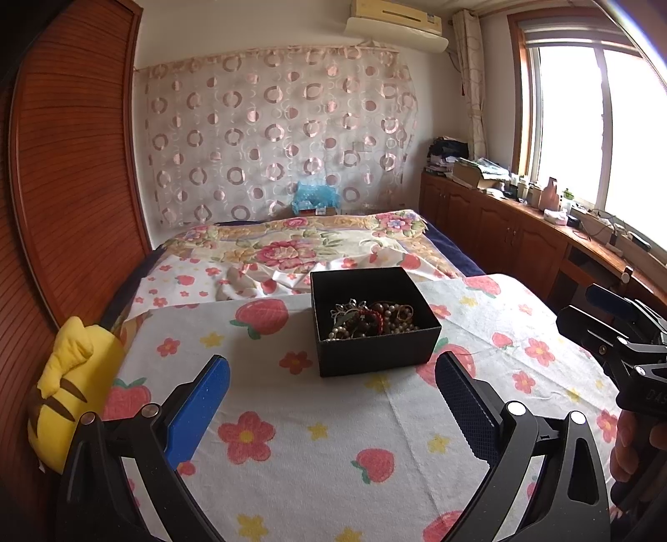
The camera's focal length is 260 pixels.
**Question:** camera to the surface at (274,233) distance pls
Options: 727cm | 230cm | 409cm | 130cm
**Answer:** 130cm

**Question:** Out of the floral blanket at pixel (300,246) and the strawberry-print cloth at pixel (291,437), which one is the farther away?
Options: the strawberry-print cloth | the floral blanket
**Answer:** the floral blanket

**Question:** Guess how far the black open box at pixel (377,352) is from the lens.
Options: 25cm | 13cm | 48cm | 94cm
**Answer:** 25cm

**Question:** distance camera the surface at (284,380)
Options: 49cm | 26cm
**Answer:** 26cm

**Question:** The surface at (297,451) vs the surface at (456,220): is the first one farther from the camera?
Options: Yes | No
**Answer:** No

